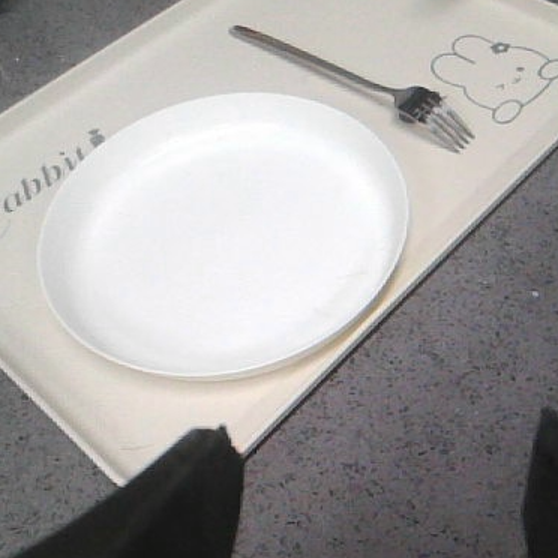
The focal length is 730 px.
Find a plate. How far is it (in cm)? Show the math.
Position in the image: (230, 230)
Endpoints: (39, 273), (407, 200)
Size in pixels = √((407 - 39)² + (273 - 200)²) = 375 px
Actual size ≈ 18.3 cm
Distance = focal length × actual size / size in pixels = 730 × 18.3 / 375 = 35.6 cm
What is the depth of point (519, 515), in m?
0.296
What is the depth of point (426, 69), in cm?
45.1
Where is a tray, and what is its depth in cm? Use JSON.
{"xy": [521, 65], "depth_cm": 44.7}
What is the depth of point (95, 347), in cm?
33.9
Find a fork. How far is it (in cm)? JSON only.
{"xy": [420, 105], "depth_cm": 41.8}
